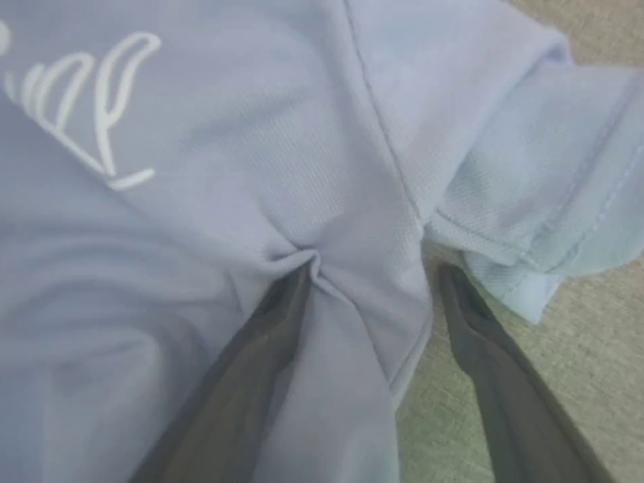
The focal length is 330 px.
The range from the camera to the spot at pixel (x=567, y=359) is 8.9 centimeters.
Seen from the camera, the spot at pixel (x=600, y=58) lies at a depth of 9.2 centimeters.
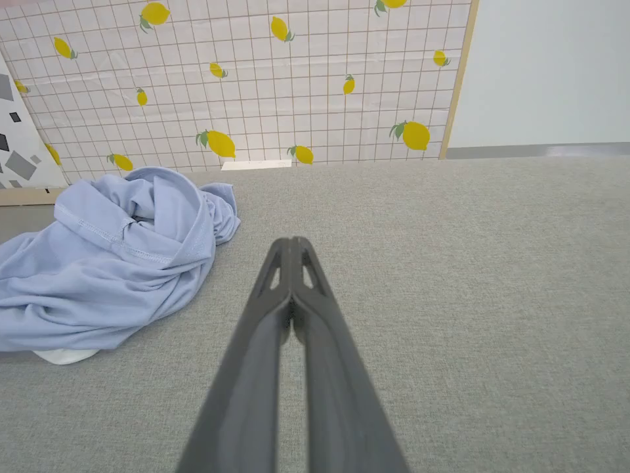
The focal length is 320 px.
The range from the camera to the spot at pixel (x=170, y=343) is 24.6 centimeters.
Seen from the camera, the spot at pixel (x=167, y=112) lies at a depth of 87.2 centimeters.
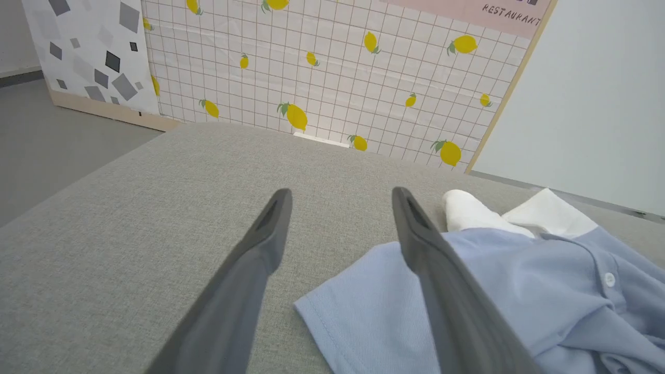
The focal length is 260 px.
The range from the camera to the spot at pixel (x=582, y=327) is 17.2 centimeters.
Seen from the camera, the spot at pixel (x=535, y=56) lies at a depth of 87.0 centimeters.
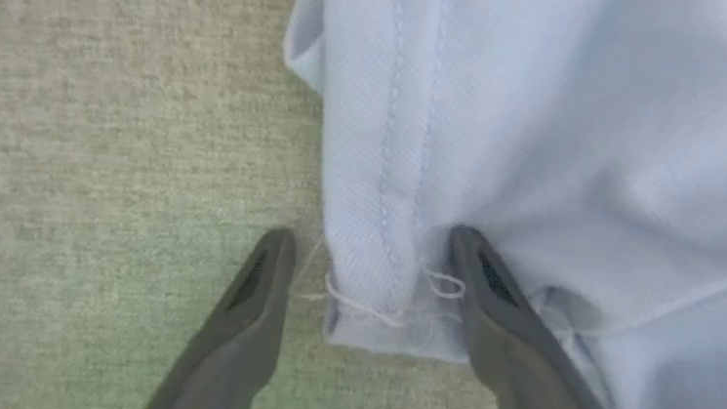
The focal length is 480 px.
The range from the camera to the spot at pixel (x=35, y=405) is 9.6 centimeters.
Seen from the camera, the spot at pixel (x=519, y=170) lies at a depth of 9.9 centimeters.
